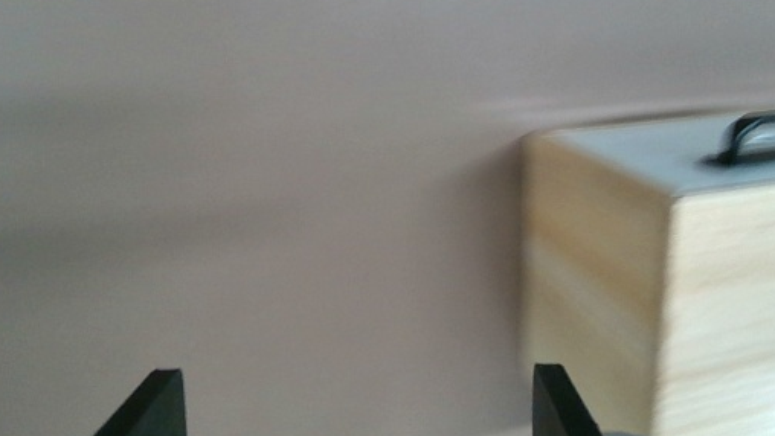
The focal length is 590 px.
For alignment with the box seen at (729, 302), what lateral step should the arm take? My estimate is 22.8 centimetres right.
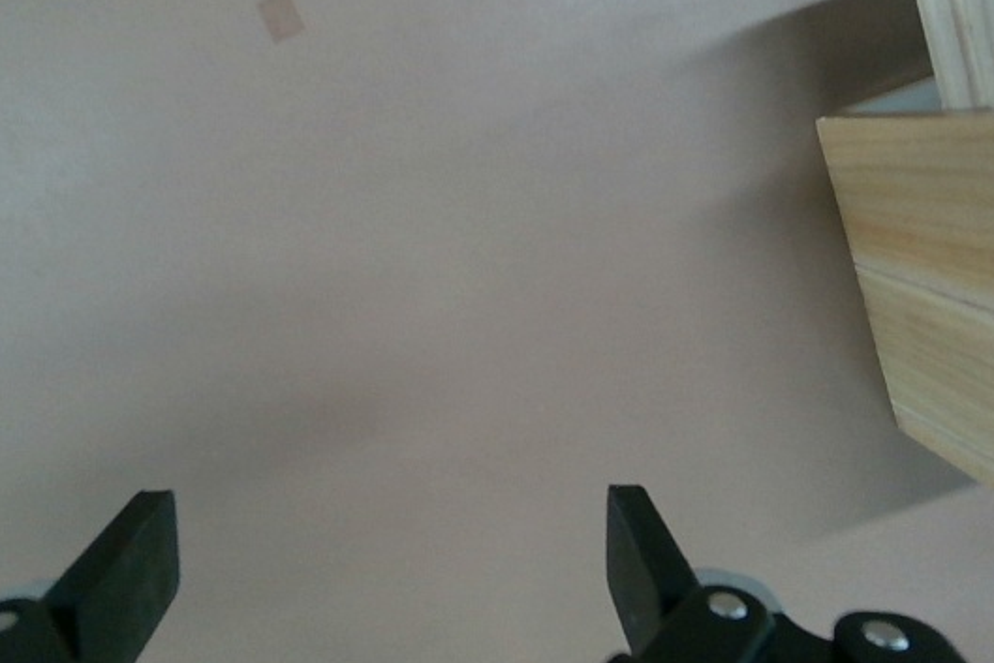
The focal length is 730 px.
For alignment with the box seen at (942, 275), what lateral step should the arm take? My estimate is 32.0 centimetres right.
